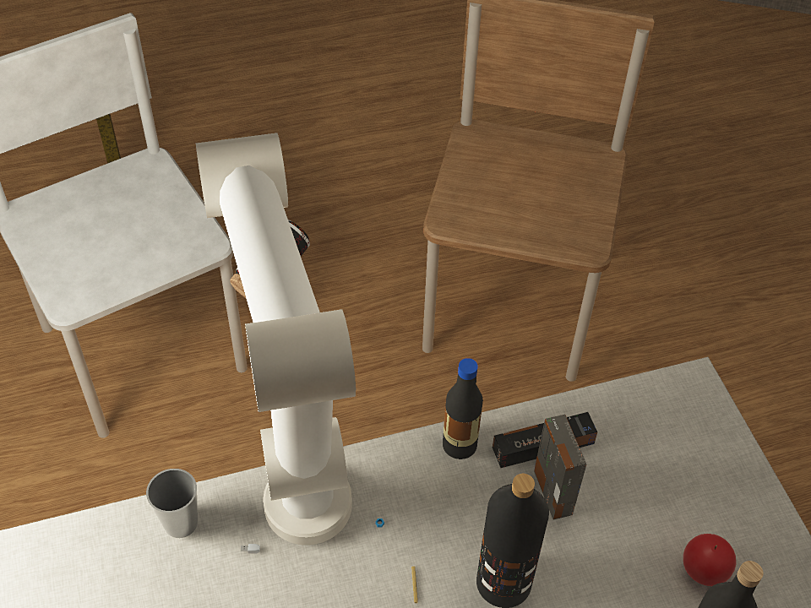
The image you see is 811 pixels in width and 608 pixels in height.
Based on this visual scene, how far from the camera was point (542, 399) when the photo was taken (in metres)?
2.02

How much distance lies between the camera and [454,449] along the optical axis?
1923 millimetres

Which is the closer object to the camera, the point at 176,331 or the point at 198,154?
the point at 198,154

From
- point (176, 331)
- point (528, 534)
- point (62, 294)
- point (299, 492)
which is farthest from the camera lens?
point (176, 331)

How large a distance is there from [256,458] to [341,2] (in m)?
1.82

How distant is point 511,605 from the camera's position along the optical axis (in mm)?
1771

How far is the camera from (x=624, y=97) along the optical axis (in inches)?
105.58

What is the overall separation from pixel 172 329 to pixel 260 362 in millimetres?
1741

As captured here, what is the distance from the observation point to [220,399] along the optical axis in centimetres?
288.0

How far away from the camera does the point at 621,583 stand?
1806 mm

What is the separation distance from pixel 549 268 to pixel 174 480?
1610 mm

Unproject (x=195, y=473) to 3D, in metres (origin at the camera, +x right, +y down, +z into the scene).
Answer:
(-0.506, 0.408, 2.746)

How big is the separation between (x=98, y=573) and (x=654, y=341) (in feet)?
5.60

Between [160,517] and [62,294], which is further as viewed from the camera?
[62,294]

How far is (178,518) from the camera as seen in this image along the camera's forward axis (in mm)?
1777

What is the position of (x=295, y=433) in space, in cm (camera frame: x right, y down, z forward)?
(-14.7, 17.3, 152.3)

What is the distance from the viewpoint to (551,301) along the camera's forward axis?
310.1 centimetres
